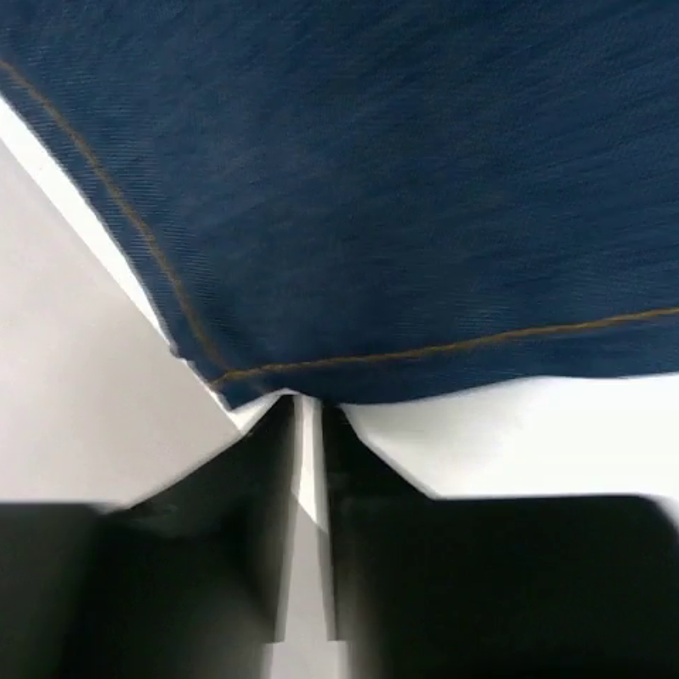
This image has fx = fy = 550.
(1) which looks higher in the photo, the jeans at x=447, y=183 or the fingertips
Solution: the jeans at x=447, y=183
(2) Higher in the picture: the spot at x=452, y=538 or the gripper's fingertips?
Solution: the gripper's fingertips
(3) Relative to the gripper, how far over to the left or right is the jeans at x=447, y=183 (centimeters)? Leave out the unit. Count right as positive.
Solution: +3
